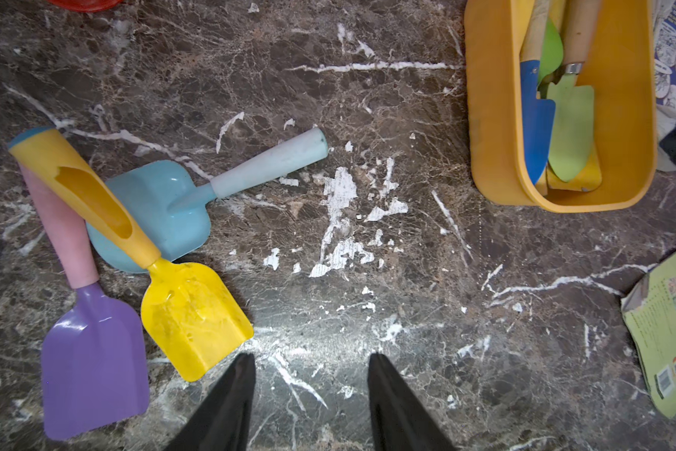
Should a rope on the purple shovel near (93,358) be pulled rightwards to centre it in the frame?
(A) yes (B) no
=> A
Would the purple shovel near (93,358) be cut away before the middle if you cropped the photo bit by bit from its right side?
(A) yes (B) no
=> B
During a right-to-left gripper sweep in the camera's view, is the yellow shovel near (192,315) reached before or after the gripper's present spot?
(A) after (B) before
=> A
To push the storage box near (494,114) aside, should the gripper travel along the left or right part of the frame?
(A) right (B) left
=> A
